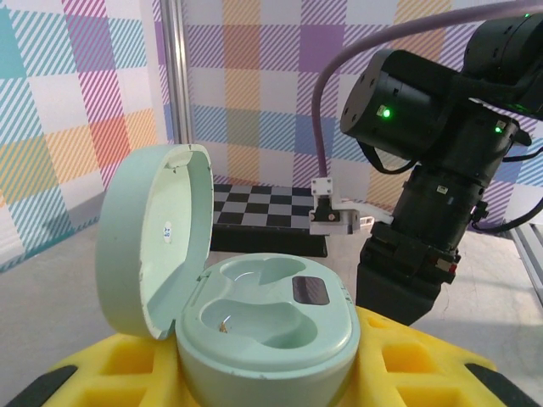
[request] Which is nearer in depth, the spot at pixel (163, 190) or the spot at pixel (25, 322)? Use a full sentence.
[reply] Checking the spot at pixel (163, 190) against the spot at pixel (25, 322), the one with less depth is the spot at pixel (163, 190).
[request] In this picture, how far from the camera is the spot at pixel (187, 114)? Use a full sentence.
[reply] The z-distance from the camera to the spot at pixel (187, 114) is 0.824m.
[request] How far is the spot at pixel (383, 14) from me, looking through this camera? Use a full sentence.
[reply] The spot at pixel (383, 14) lies at roughly 0.597m from the camera.
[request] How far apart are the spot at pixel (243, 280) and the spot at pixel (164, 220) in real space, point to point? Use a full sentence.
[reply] In the real scene, the spot at pixel (243, 280) and the spot at pixel (164, 220) are separated by 0.028m, point to point.
